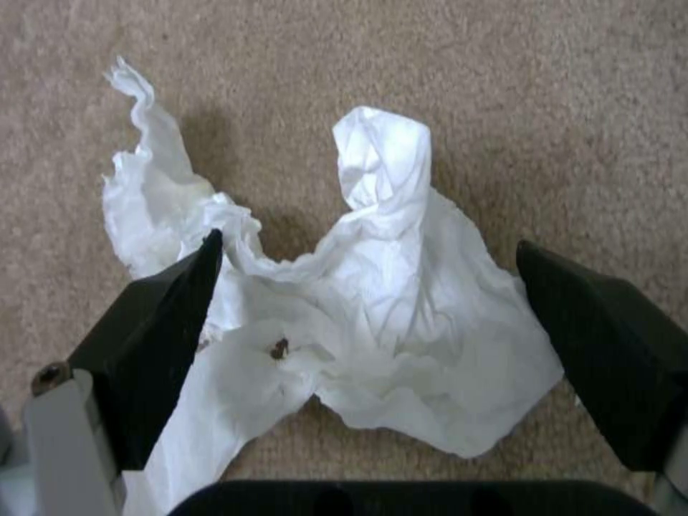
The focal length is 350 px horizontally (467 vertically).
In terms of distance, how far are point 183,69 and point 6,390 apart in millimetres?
124

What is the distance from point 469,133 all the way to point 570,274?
0.059 m

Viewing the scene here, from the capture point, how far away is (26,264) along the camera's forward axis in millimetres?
149

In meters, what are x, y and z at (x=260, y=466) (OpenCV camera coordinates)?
(-0.030, 0.056, 0.125)

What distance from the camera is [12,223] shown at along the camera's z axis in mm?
154

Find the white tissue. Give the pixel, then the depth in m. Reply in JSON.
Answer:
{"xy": [380, 309], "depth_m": 0.107}

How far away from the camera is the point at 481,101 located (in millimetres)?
135

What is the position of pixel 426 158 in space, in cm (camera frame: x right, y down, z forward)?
(2.3, -2.2, 9.8)

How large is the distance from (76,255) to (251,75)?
0.094 m

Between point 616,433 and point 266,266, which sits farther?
point 266,266

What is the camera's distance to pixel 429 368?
0.106 m

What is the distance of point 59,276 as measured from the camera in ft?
0.478

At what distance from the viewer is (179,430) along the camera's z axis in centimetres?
11.8

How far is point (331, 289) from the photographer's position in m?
0.115

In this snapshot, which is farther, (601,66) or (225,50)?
(225,50)

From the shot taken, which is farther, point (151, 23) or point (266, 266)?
point (151, 23)

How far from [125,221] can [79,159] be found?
0.174ft

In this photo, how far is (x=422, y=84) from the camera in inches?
5.51
